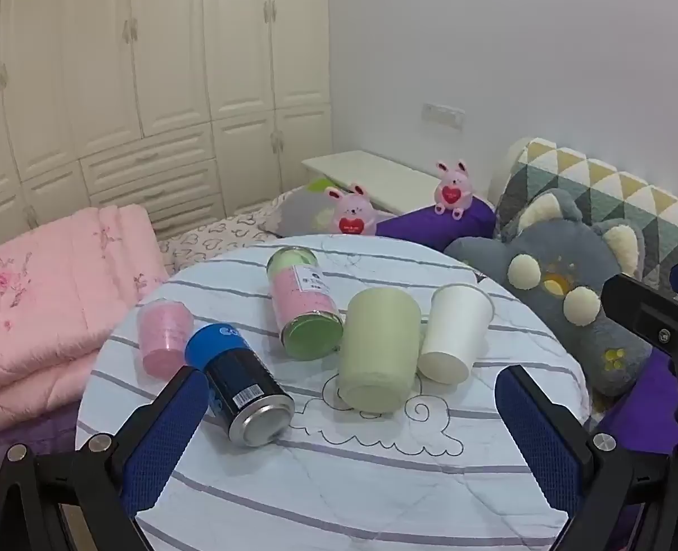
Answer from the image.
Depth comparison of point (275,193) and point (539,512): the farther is point (275,193).
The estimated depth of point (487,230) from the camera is 0.97m.
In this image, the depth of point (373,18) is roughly 1.43m.
